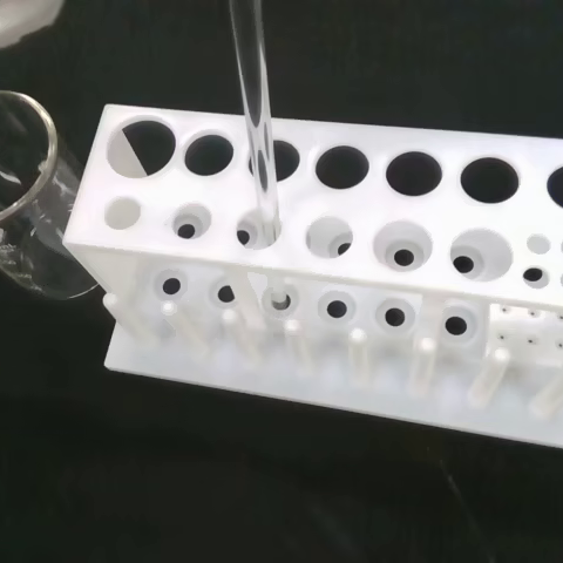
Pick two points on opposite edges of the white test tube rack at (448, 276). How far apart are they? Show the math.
True size ≈ 13.1 cm
Edge pixels: (329, 406), (351, 125)
Size in the image = √((351 − 329)² + (406 − 125)²) = 282 px
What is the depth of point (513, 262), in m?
0.26
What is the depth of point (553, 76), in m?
0.39
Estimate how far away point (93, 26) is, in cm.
46.0
